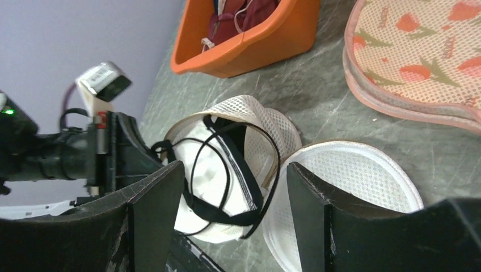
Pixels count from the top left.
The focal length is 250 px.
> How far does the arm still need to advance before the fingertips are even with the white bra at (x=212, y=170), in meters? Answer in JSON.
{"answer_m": 0.069}
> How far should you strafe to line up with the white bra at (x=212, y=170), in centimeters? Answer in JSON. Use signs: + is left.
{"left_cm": 3.1}
